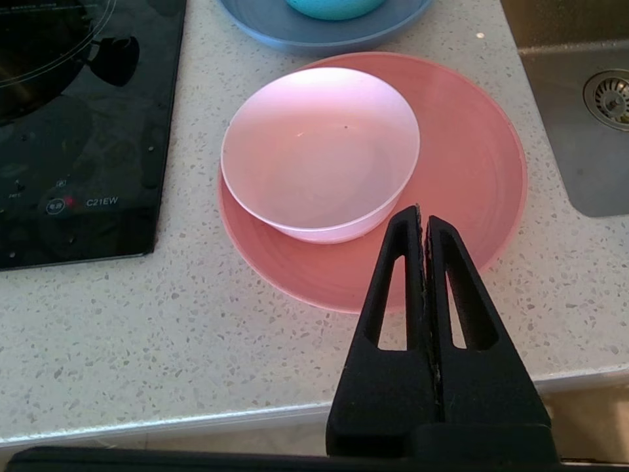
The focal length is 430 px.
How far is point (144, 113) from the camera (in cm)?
34.3
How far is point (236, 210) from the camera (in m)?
0.283
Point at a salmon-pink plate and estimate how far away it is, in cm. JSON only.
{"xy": [468, 185], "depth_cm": 29.2}
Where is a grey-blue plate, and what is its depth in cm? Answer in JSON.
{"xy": [289, 31], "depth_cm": 36.1}
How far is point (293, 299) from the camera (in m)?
0.286
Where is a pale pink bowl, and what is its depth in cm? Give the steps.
Position in the image: (322, 136)
Edge pixels: (277, 228), (362, 72)
Apparent size = √((362 - 277)² + (228 - 72)²) = 178 px
True size ≈ 12.1 cm
Distance = focal length × true size / apparent size = 430 × 12.1 / 178 = 29.2 cm
